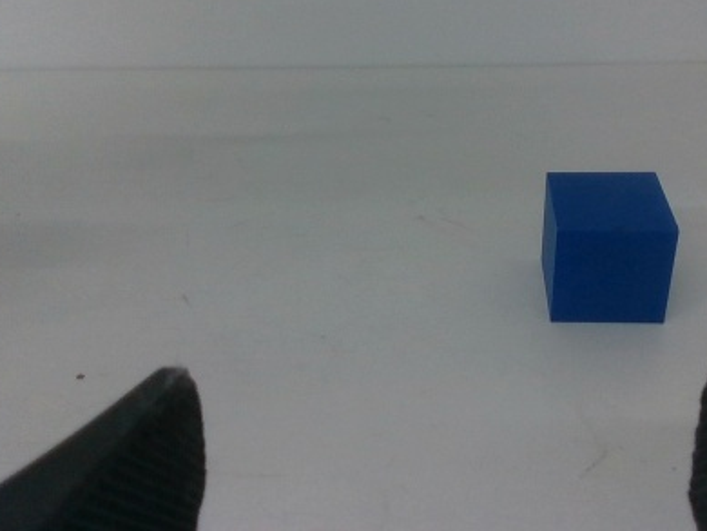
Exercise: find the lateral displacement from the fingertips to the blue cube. From here, 79 millimeters to the right.
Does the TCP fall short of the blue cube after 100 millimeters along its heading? Yes.
